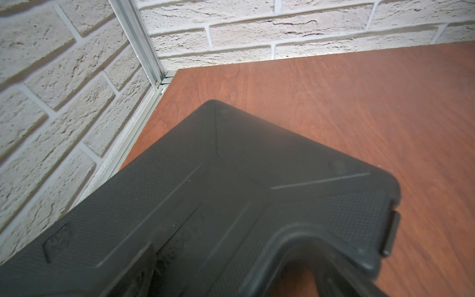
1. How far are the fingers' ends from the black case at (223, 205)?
25 mm
